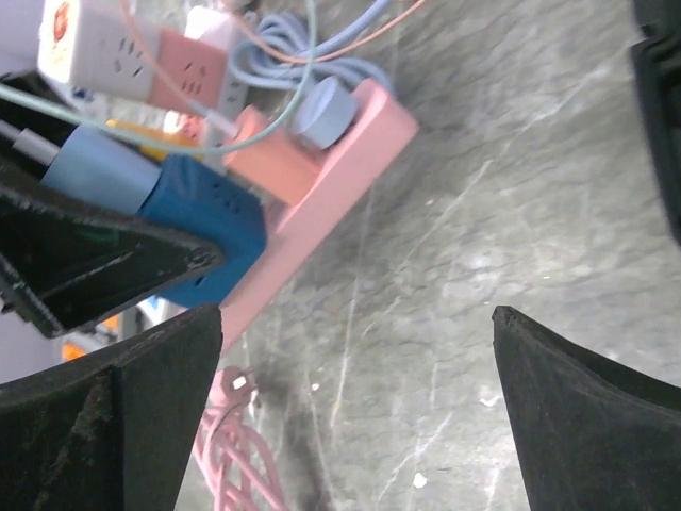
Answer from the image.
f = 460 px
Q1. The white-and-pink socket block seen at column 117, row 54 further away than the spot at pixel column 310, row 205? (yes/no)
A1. Yes.

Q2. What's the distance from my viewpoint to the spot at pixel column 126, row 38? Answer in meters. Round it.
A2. The distance from the camera to the spot at pixel column 126, row 38 is 0.33 m.

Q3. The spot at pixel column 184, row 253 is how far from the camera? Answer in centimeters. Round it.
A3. The depth of the spot at pixel column 184, row 253 is 23 cm.

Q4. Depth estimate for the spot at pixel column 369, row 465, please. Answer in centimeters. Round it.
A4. The spot at pixel column 369, row 465 appears at a camera distance of 33 cm.

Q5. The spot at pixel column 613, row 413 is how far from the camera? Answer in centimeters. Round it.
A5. In camera coordinates, the spot at pixel column 613, row 413 has a depth of 7 cm.

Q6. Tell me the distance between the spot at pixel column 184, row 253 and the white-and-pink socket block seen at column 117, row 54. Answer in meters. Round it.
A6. The spot at pixel column 184, row 253 and the white-and-pink socket block seen at column 117, row 54 are 0.19 m apart.

